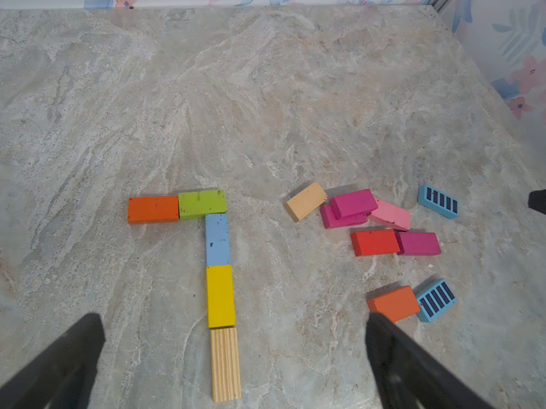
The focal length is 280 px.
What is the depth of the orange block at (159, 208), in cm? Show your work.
Real span ≈ 6.1 cm
Edge pixels: (128, 210), (178, 208)
Span in the image = √((178 − 128)² + (210 − 208)²) = 50 px
Depth = focal length × real span ÷ span in the image = 280 × 6.1 ÷ 50 = 34.2 cm
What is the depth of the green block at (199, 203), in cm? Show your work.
Real span ≈ 6.1 cm
Edge pixels: (178, 206), (225, 201)
Span in the image = √((225 − 178)² + (206 − 201)²) = 47 px
Depth = focal length × real span ÷ span in the image = 280 × 6.1 ÷ 47 = 36.3 cm
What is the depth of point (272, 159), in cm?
42.5
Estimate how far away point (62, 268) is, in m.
0.31
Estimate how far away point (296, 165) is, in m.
0.43
